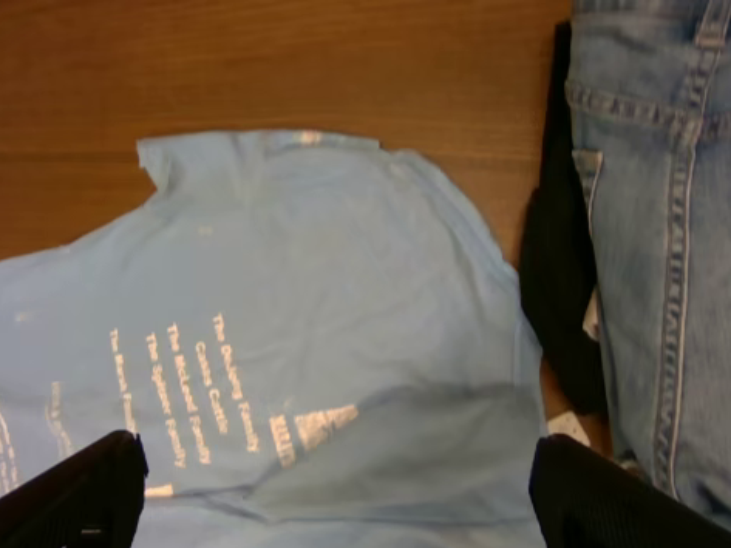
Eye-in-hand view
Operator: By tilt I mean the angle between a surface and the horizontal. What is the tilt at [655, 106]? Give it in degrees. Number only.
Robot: 29
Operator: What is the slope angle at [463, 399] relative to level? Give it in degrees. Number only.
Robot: 0
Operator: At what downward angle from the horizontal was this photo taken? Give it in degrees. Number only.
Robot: 80
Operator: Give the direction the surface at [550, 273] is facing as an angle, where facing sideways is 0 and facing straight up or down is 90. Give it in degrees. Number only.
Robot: 68
